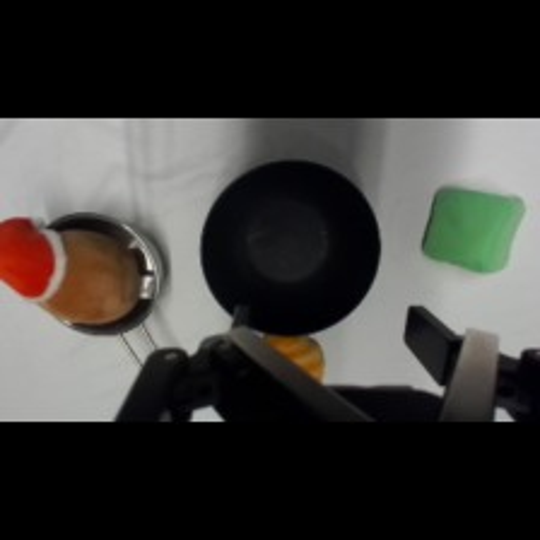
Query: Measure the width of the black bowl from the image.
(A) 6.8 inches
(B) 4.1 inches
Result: A
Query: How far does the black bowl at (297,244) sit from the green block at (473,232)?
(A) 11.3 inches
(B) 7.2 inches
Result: B
